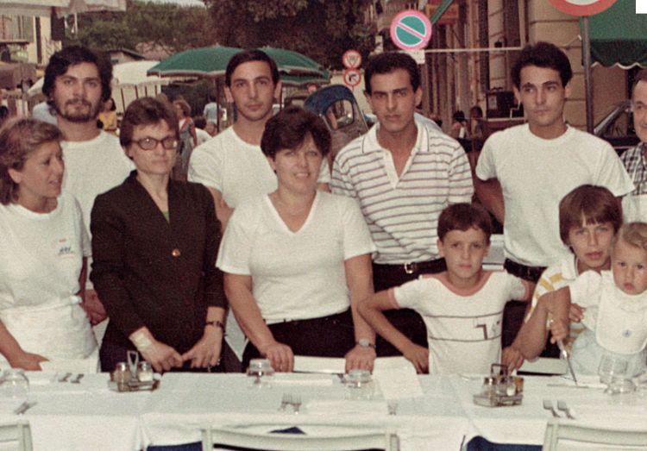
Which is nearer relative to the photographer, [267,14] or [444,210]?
[444,210]

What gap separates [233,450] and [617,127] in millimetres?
12989

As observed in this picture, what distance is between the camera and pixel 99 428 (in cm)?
388

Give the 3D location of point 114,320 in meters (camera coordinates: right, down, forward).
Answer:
(-0.92, 0.42, 4.97)

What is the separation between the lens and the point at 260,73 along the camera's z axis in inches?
235

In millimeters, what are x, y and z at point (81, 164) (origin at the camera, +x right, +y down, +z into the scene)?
(-1241, -314, 5820)

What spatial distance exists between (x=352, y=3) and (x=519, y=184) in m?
41.9

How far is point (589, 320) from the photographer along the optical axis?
189 inches

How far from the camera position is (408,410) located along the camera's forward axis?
392cm

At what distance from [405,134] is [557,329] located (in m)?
1.45

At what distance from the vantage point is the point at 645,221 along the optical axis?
543 centimetres

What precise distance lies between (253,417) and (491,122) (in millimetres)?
14180

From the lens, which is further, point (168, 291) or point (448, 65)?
point (448, 65)

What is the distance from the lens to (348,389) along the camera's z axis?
14.0 ft

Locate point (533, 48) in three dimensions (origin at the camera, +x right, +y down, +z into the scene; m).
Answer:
(1.07, -0.90, 5.79)

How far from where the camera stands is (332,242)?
5086 millimetres

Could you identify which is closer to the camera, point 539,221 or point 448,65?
point 539,221

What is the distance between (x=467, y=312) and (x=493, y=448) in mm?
1206

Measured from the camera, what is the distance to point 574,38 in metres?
20.0

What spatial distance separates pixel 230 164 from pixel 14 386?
6.20 feet

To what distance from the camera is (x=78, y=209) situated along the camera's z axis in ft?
17.4

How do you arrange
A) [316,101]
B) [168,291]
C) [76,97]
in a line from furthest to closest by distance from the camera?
[316,101]
[76,97]
[168,291]

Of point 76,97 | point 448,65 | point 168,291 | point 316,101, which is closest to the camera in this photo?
point 168,291
